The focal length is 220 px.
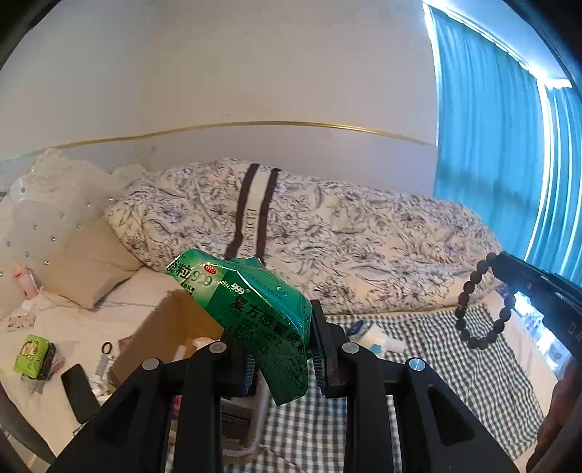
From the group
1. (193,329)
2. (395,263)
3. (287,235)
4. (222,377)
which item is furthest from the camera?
(287,235)

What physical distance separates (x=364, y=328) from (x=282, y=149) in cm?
106.4

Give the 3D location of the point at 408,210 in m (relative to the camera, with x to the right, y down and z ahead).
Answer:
(0.503, -0.155, 0.785)

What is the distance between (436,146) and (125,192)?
1684 millimetres

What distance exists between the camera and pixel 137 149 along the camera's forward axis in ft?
4.064

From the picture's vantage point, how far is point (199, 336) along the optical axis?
18.40 inches

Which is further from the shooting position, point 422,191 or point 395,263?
point 422,191

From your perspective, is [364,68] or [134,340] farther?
[364,68]

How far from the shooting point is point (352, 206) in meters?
0.830

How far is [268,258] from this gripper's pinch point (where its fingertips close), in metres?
0.580

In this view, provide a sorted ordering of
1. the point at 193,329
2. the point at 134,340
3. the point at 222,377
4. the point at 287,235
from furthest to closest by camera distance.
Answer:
1. the point at 287,235
2. the point at 193,329
3. the point at 134,340
4. the point at 222,377

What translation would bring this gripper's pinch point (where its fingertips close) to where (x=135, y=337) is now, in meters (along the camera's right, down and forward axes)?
(-0.243, 0.111, 0.164)

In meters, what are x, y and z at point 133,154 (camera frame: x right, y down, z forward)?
(-1.037, -0.665, 1.213)

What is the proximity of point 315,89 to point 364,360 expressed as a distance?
1.372 metres

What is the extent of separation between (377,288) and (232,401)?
468 mm

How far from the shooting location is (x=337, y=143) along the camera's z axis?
1145mm

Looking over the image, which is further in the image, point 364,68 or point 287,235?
point 364,68

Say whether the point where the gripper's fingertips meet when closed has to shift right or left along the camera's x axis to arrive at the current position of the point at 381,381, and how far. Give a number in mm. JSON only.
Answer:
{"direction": "right", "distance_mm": 32}

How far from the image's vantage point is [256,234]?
2.641 feet

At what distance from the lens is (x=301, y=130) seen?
1146 mm

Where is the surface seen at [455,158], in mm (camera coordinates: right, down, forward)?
(1162, -614, 1075)

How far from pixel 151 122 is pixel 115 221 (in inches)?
39.24

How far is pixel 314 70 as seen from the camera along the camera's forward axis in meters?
0.990

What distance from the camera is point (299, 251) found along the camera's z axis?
747 millimetres

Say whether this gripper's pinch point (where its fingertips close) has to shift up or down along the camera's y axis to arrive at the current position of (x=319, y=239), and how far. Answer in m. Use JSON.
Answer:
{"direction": "up", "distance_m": 0.069}

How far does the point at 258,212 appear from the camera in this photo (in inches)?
32.08

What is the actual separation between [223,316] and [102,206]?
129.5cm
